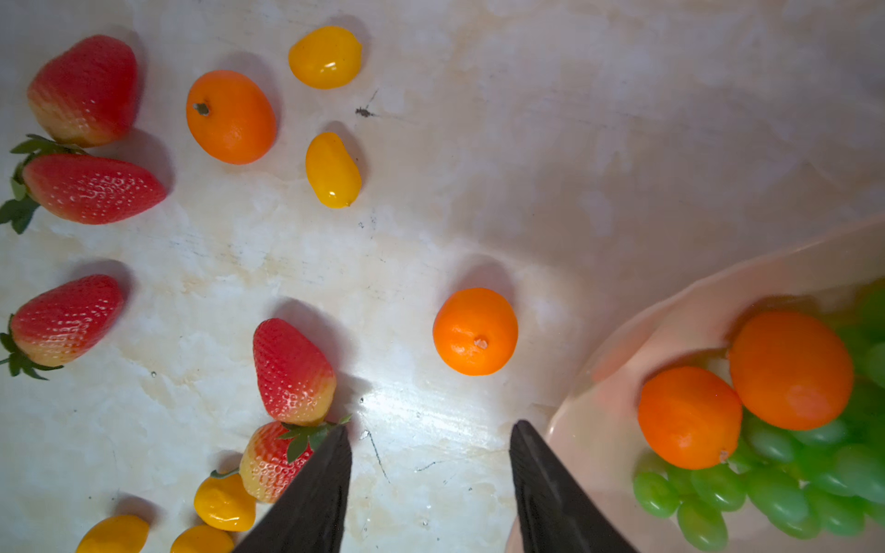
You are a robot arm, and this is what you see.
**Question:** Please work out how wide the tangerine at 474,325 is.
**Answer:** 44 mm

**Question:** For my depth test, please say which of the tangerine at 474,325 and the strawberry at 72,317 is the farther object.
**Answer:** The strawberry

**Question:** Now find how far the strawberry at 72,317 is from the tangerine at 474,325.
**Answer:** 230 mm

